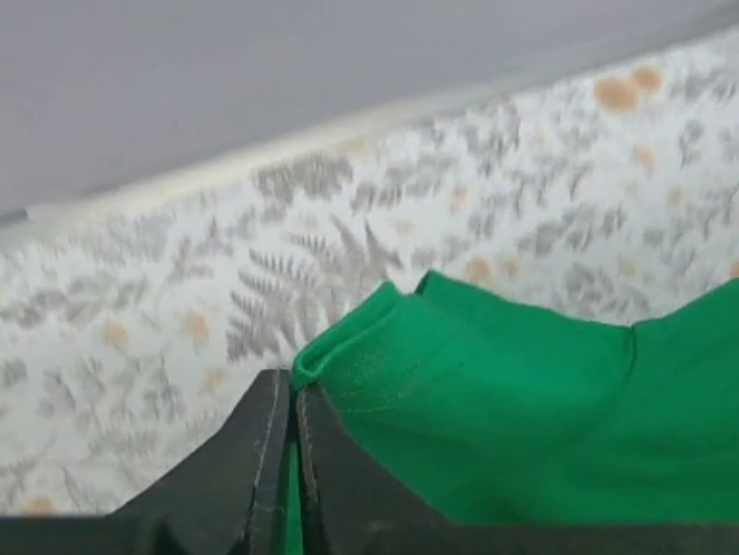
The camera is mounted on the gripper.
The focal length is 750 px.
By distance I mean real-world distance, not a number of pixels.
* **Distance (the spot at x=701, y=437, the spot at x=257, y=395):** 7.8 in
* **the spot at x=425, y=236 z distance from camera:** 23.8 in
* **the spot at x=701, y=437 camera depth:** 10.6 in
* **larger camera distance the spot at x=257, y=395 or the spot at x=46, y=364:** the spot at x=46, y=364
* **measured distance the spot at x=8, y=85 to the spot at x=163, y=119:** 4.8 in
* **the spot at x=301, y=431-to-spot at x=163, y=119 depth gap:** 17.2 in
